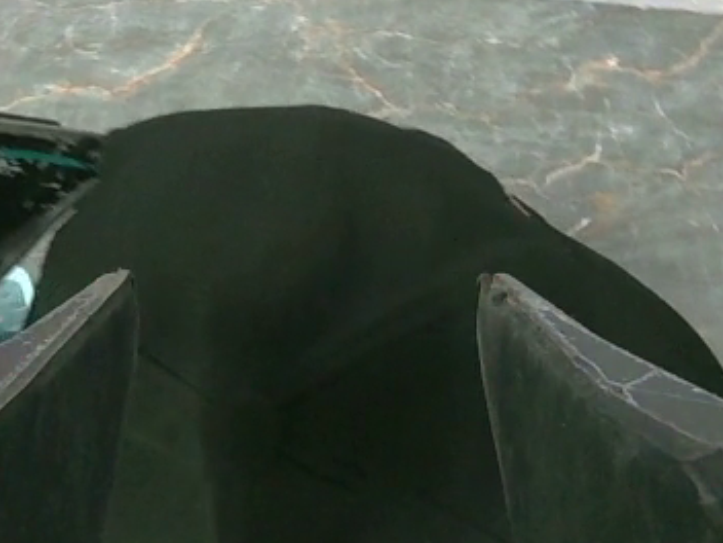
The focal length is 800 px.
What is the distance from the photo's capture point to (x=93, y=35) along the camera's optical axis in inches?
22.37

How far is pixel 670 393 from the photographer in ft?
0.310

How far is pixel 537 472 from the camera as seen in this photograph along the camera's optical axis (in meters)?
0.115

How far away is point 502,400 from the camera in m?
0.134

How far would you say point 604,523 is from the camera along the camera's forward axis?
90 mm

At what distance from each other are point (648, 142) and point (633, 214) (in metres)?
0.046

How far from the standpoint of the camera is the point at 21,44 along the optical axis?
57.9cm

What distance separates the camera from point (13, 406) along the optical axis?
86 mm

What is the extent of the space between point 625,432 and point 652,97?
43.0 centimetres

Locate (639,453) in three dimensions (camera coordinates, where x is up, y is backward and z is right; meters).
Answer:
(-0.017, -0.080, 0.027)

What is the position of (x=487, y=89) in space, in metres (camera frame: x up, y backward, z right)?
(0.112, -0.493, 0.078)

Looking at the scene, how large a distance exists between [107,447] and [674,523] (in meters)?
0.086

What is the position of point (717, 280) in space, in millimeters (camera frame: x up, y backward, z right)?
(-4, -431, 187)

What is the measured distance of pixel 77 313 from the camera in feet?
0.386

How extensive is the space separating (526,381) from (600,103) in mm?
393

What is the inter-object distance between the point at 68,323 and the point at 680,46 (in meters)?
0.456

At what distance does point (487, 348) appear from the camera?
14.4 cm
